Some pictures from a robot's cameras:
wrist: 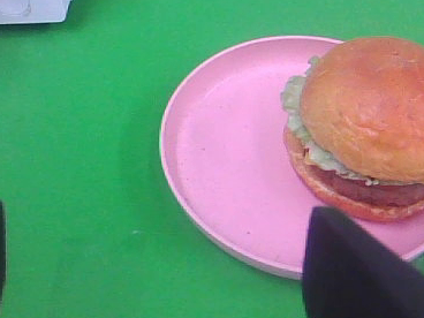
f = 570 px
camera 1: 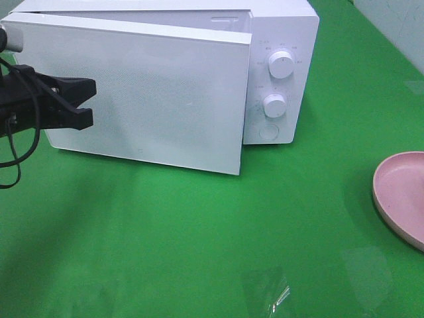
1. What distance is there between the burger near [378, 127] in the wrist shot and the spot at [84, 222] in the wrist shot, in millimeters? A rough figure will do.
204
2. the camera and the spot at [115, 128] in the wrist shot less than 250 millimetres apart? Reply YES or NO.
NO
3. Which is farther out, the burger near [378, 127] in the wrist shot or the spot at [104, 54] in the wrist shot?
spot at [104, 54] in the wrist shot
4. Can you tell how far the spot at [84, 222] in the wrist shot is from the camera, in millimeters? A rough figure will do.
405
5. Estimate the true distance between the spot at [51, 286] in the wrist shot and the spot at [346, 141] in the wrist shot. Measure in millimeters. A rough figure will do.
207
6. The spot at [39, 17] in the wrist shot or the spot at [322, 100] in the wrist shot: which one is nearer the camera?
spot at [322, 100] in the wrist shot
